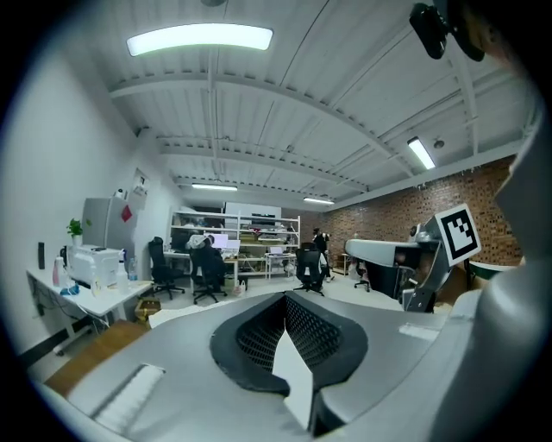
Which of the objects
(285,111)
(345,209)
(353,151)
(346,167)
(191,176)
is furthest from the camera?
(345,209)

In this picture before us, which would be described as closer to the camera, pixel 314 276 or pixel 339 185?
pixel 314 276

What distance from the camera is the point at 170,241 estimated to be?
9.519 feet

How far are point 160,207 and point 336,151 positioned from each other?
161.35 inches

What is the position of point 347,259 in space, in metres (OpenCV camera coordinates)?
(2.248, 1.176, 3.882)

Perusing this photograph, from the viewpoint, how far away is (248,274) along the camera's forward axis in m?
3.59

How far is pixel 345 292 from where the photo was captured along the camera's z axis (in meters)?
2.52

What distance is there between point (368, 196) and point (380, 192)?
16.18 inches

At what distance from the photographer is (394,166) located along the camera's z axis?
7.548 ft

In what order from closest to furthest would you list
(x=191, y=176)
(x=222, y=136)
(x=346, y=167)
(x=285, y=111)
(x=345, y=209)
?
(x=285, y=111), (x=222, y=136), (x=346, y=167), (x=191, y=176), (x=345, y=209)

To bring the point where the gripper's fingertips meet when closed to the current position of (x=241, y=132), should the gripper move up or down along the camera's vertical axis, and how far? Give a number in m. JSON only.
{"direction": "up", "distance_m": 1.556}

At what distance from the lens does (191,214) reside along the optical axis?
3.32 m

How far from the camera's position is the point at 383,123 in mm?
1340

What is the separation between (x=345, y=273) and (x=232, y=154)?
4.58m

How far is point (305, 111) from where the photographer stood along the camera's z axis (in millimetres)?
1437

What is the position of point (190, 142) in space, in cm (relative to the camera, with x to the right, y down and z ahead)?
(-166.7, -152.9, 195.7)

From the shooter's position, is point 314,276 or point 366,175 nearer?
point 314,276

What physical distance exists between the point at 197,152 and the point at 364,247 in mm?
2938

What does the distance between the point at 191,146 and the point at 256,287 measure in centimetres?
338.8

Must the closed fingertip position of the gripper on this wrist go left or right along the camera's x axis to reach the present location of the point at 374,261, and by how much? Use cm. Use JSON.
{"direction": "right", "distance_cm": 12.8}

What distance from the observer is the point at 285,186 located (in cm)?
403.5

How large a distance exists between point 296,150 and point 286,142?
0.30 m

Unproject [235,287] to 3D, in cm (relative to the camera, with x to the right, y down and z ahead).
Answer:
(-84.8, 127.7, 239.2)

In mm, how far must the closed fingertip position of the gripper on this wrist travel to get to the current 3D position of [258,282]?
3556

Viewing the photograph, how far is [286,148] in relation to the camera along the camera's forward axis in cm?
225.2

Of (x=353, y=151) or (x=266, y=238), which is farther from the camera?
(x=266, y=238)

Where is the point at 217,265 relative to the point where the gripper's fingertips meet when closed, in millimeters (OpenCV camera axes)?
(-1037, 664, 1936)
